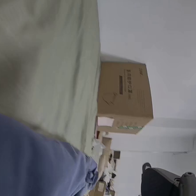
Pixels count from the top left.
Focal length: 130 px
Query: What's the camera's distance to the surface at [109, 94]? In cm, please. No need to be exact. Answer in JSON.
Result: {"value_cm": 110}
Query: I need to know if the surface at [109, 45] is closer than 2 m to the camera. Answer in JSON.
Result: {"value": true}
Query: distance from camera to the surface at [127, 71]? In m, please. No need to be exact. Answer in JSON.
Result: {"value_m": 1.24}
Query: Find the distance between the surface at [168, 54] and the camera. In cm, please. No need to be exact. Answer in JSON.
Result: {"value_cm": 111}
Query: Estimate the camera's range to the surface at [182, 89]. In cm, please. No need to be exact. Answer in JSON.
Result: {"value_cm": 152}
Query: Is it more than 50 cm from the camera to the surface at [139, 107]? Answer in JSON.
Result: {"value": true}
